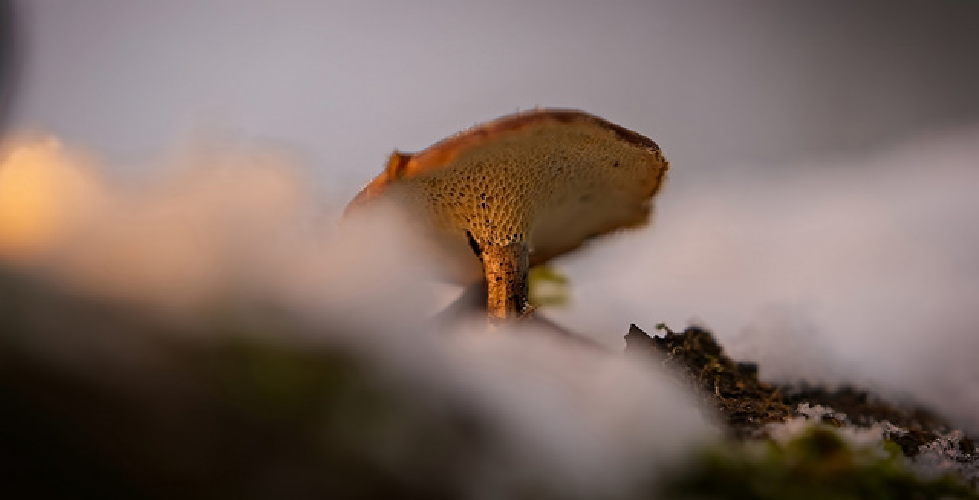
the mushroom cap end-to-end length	34 mm
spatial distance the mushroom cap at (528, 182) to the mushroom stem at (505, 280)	11 mm
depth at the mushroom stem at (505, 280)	75 mm
